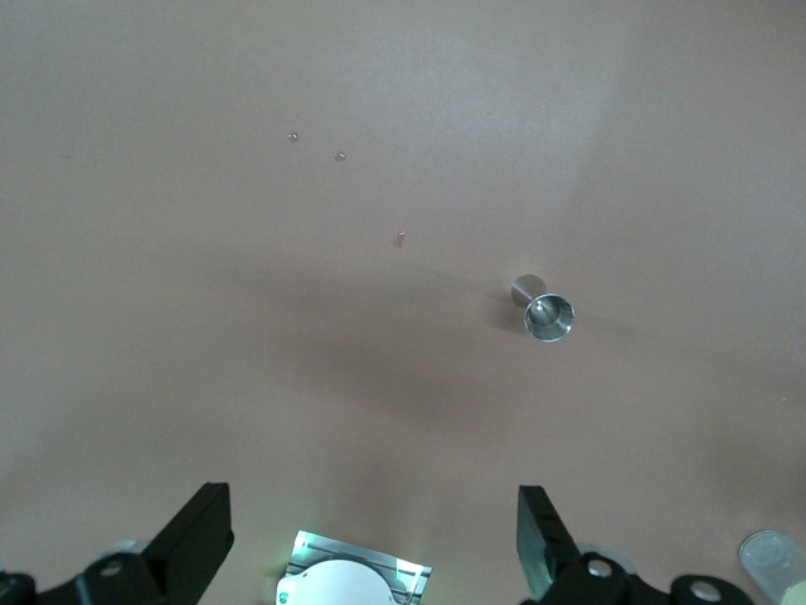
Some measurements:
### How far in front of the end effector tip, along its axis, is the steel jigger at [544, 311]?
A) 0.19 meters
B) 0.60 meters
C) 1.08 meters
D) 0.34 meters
D

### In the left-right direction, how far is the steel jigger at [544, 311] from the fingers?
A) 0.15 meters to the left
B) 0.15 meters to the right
B

